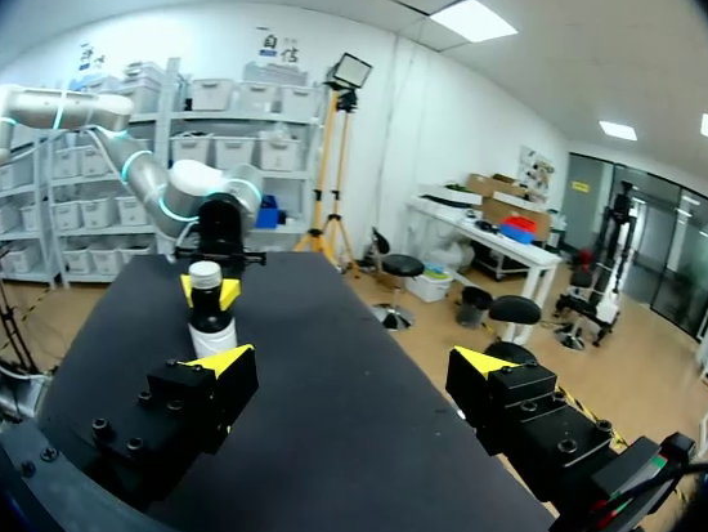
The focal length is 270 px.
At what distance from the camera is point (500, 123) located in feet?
9.78

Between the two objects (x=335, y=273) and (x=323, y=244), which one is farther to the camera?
(x=323, y=244)

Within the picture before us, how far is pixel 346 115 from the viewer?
192.0 cm

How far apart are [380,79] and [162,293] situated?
2656mm

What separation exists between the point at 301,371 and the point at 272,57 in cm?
250.6

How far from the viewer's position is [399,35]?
206.4 centimetres

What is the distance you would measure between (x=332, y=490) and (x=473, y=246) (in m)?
3.57

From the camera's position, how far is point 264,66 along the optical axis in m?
1.80

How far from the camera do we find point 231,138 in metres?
1.53

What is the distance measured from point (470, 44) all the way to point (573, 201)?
3863 mm

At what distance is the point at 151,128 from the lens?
1.42 meters

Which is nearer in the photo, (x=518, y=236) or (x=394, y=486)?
(x=394, y=486)

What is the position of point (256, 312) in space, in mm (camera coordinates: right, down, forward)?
(-217, 104, 574)

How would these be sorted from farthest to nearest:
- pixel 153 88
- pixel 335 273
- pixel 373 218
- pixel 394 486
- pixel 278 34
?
pixel 373 218 → pixel 278 34 → pixel 153 88 → pixel 335 273 → pixel 394 486

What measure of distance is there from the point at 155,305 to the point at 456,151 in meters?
3.27

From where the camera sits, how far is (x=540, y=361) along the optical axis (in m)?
1.64

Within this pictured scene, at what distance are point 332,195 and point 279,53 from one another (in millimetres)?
1458

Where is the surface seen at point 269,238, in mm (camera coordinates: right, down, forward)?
(-711, -226, 2208)

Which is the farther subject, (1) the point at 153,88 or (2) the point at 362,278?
(2) the point at 362,278

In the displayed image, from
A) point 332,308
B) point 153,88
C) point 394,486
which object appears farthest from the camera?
point 153,88

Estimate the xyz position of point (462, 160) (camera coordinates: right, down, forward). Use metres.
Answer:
(1.342, -1.292, 2.976)

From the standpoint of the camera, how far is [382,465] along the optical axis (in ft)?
0.93

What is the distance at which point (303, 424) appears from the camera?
0.33 meters
